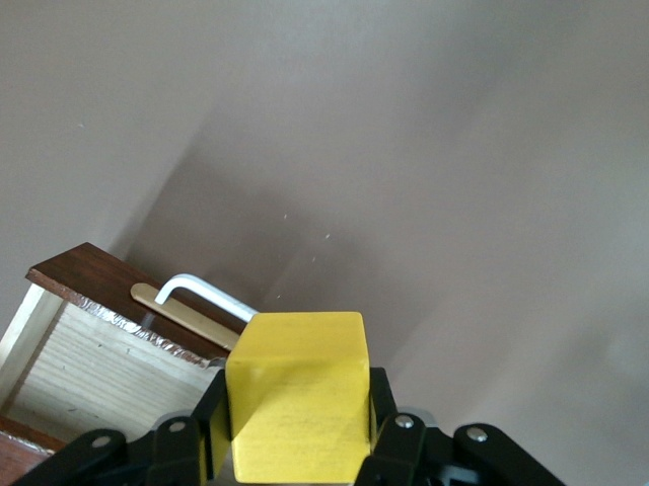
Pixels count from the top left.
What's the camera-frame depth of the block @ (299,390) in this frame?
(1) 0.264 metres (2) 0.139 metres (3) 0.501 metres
(2)

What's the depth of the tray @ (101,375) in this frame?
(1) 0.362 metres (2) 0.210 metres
(1)

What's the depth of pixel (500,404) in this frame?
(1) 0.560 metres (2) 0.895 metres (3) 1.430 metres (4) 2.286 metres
(1)

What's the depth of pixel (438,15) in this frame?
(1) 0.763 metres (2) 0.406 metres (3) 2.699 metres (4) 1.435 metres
(2)

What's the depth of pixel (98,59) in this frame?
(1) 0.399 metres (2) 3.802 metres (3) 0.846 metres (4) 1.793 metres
(1)

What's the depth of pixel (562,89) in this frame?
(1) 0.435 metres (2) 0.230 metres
(1)

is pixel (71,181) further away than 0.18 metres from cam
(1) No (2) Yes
(2)

